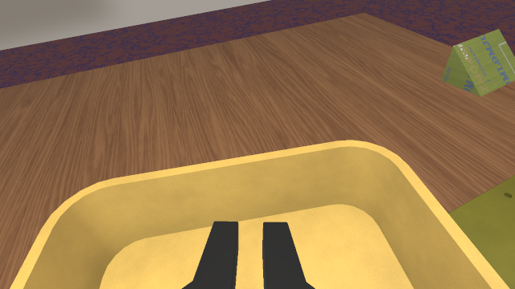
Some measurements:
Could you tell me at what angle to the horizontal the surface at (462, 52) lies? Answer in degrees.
42
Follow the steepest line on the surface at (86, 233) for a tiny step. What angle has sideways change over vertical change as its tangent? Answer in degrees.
0
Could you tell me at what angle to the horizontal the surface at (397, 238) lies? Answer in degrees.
90
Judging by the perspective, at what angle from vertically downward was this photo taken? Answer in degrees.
50
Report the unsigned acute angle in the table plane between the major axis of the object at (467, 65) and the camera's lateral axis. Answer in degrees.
27
